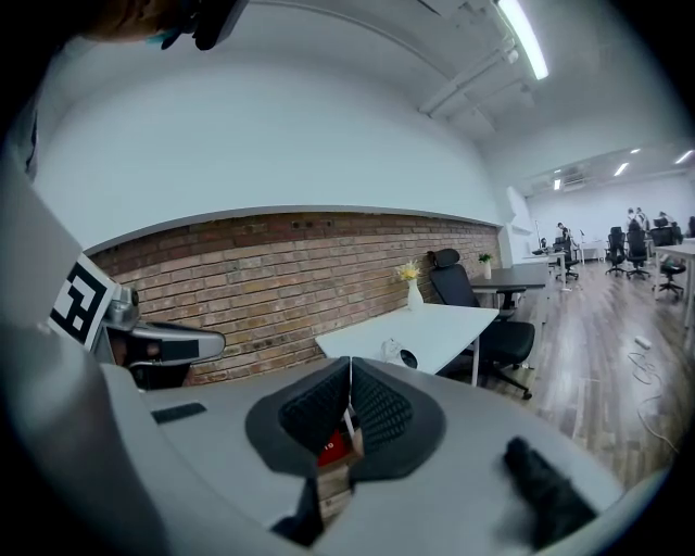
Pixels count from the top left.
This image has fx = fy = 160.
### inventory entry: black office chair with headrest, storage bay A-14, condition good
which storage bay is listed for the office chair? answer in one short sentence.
the chair is listed under storage bay A-14.

### I'd like the distance from the camera to the spot @ (393, 352). Report lengths in inches. Roughly is fine. Write numbers in words.
eighteen inches

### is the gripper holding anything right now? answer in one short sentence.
it doesn't clearly seem to be holding anything, though something red shows in the gap between its fingers.

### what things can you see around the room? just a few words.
tables, office chairs, vases with flowers or plants, ceiling lights, a cable

### The surface at (332, 181) — depth? Report lengths in inches. Roughly is fine. Write numbers in words.
thirty-two inches

### Say how far the surface at (332, 181) is from the spot @ (393, 352). Report lengths in inches. Roughly is fine. Write numbers in words.
thirty-four inches

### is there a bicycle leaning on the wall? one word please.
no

